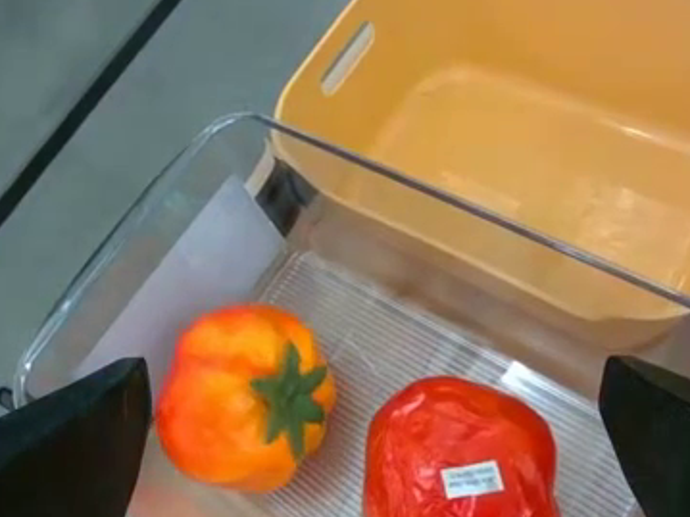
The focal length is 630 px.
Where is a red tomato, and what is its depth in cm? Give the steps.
Position in the image: (462, 483)
Edge pixels: (366, 488), (552, 488)
Apparent span = 552 − 366 = 186 px
Real span ≈ 6.4 cm
Distance = focal length × real span ÷ apparent span = 630 × 6.4 ÷ 186 = 21.7 cm
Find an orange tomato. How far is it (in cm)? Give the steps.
Position in the image: (246, 393)
Edge pixels: (222, 485), (275, 309)
Apparent span = √((275 − 222)² + (485 − 309)²) = 184 px
Real span ≈ 7.5 cm
Distance = focal length × real span ÷ apparent span = 630 × 7.5 ÷ 184 = 25.7 cm
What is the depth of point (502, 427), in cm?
22.0
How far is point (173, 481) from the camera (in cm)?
31.7
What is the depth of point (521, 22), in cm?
31.8
